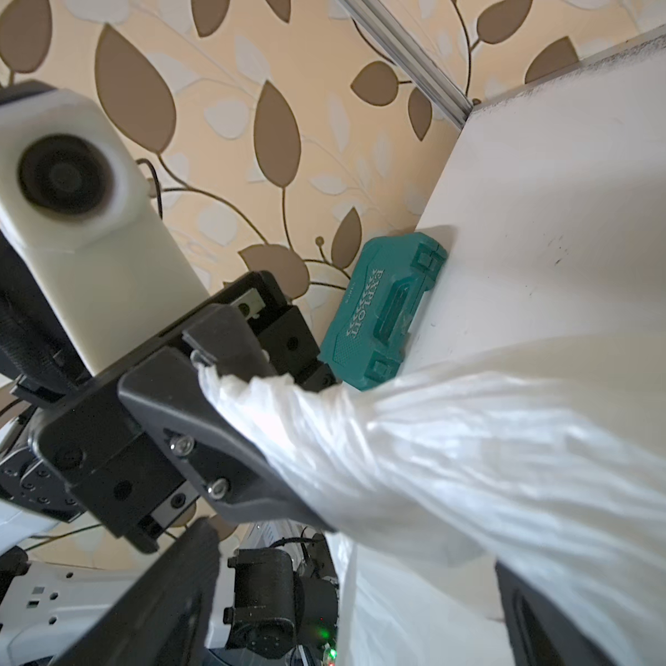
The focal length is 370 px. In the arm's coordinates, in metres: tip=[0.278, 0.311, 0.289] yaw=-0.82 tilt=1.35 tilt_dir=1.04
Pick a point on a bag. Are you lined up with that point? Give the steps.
Bag: at (271, 403)
Where the gripper would land, going straight down: (352, 539)
Error right in the image ≈ 0.016 m (as if seen from straight overhead; perspective puts the point's pixel left of the landing spot)
Error up in the image ≈ 0.017 m
Image right, in the arm's axes = (cos(yaw), sin(yaw)) = (cos(-0.82), sin(-0.82)) = (0.682, -0.731)
Image up, in the arm's axes = (-sin(yaw), cos(yaw)) = (0.731, 0.682)
Move = error right × image right + error up × image up = 0.016 × (0.682, -0.731) + 0.017 × (0.731, 0.682) = (0.023, 0.000) m
Goal = tip + move = (0.278, 0.311) + (0.023, 0.000) = (0.301, 0.311) m
Length of the move = √(0.023² + 0.000²) = 0.023 m
Lined up (within 0.02 m)? 0.023 ≥ 0.02, so no
